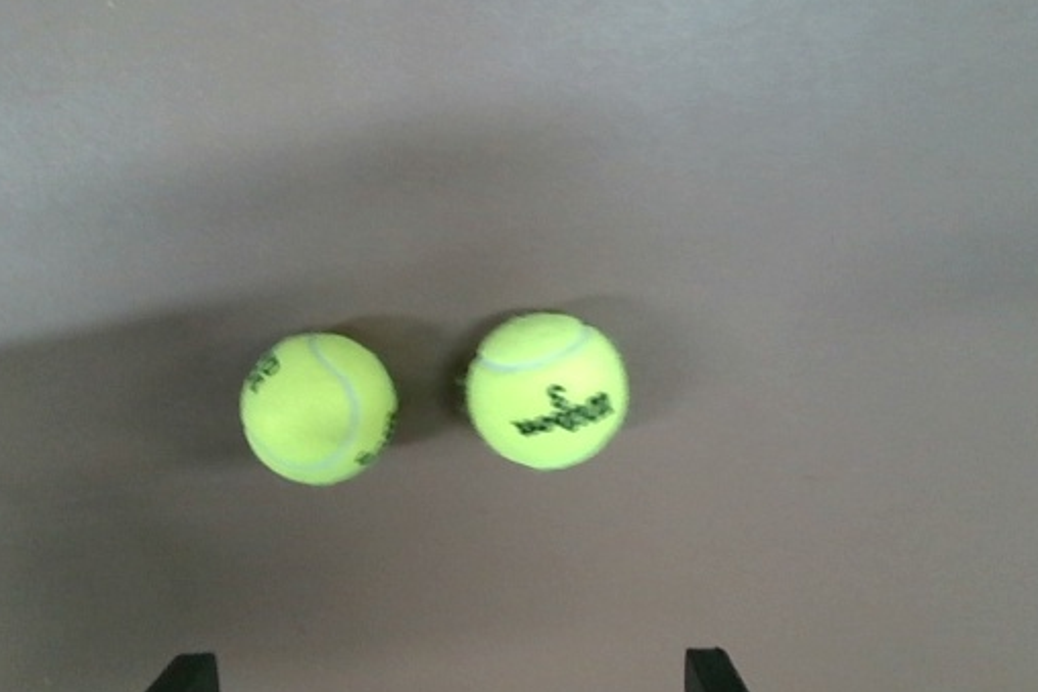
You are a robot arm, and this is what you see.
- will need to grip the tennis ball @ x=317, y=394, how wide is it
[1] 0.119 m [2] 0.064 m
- 2
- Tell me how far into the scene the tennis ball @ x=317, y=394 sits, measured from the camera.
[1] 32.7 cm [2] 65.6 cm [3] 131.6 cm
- 1
